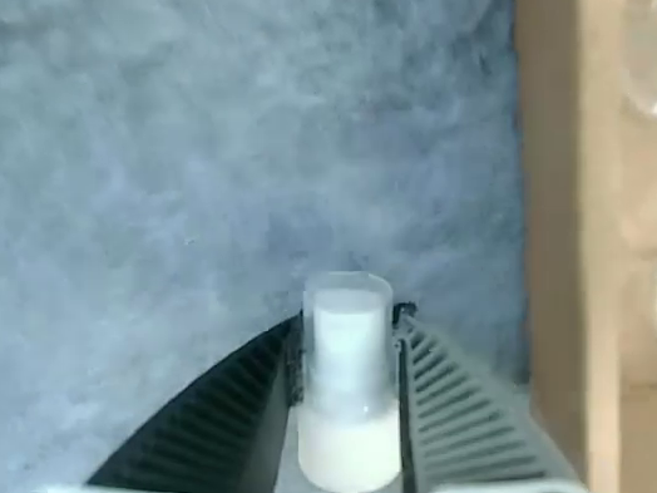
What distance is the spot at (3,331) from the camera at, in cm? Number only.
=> 14.0
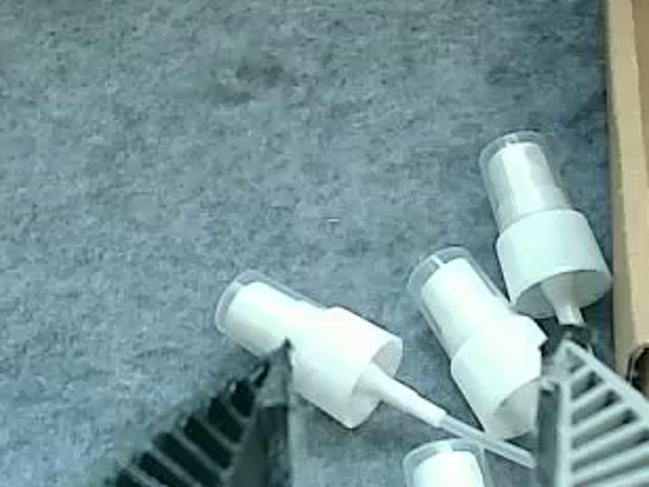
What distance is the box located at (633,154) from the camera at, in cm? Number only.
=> 19.4
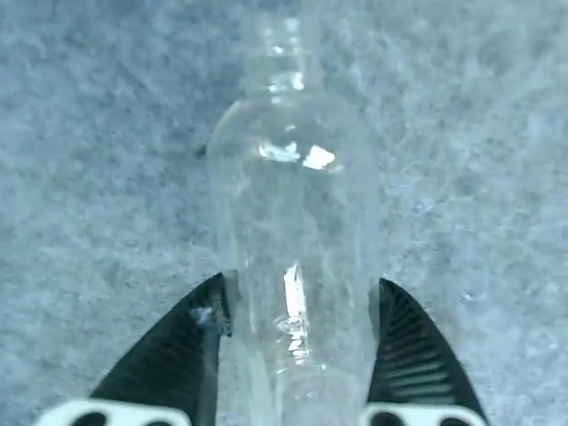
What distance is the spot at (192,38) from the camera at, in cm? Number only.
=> 10.5
